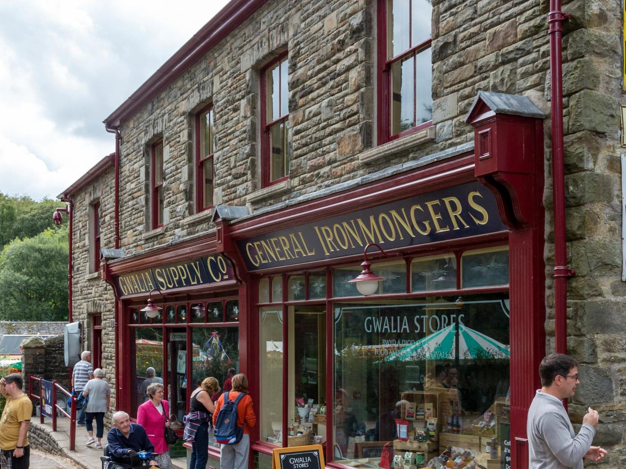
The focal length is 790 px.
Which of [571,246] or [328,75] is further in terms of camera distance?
[328,75]

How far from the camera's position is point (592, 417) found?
16.8 feet

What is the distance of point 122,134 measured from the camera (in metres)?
17.7

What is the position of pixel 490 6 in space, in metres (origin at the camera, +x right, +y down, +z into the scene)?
(1.61, -2.07, 7.26)

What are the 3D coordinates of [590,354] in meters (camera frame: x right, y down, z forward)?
(2.13, 0.93, 6.11)

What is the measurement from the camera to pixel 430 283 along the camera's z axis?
795 cm

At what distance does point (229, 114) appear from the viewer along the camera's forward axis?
12.5m

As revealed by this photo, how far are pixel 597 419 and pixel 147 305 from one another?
36.9ft

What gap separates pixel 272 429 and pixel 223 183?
3952 mm

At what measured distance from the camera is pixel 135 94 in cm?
1610

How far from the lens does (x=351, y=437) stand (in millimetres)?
9339

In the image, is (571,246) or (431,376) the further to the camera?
(431,376)

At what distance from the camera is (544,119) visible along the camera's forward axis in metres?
6.51

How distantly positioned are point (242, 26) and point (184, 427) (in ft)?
22.7

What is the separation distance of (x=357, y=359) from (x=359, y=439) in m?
0.93

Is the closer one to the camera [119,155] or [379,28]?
[379,28]

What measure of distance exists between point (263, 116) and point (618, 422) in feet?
23.3

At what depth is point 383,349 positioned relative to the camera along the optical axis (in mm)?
8735

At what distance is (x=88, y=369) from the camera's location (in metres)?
17.9

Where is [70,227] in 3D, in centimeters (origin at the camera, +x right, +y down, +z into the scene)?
(-717, -20, 2328)

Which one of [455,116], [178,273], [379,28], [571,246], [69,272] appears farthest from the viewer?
[69,272]

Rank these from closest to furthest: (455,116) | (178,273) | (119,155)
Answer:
1. (455,116)
2. (178,273)
3. (119,155)

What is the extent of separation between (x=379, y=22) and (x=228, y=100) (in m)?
4.04
